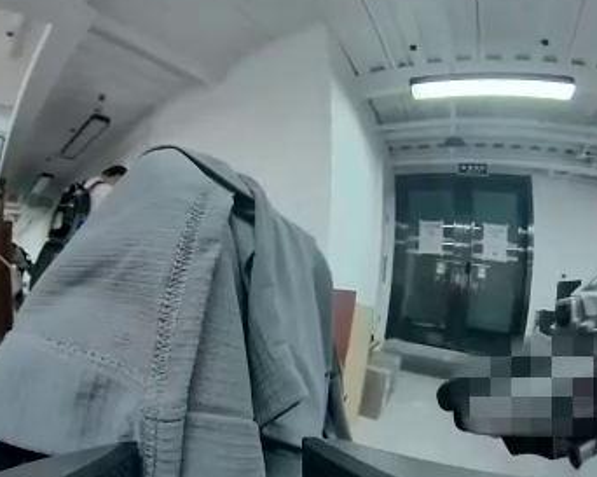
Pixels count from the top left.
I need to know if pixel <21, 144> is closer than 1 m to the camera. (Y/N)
N
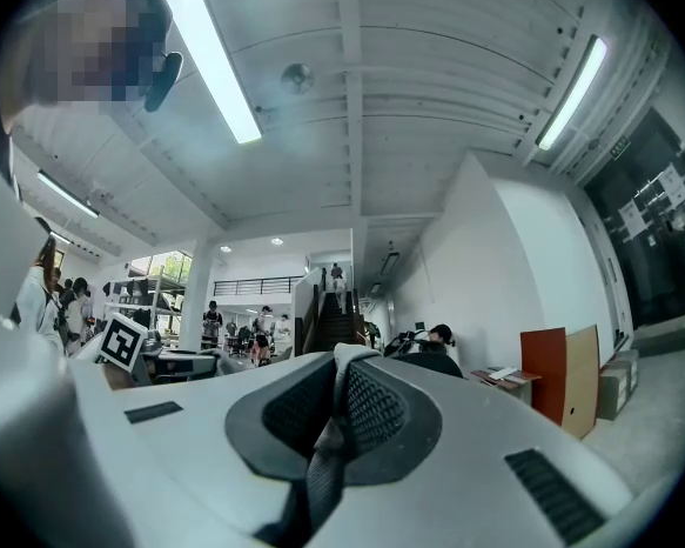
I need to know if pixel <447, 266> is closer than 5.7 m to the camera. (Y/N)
Y
